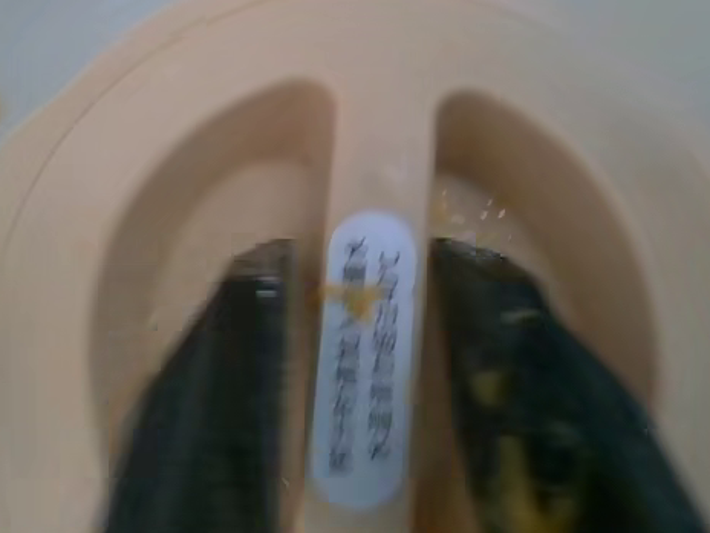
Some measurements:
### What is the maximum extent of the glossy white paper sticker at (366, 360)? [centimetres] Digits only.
4.2

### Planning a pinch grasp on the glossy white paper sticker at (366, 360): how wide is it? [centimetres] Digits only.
1.3

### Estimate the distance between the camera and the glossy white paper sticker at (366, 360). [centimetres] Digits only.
8.3

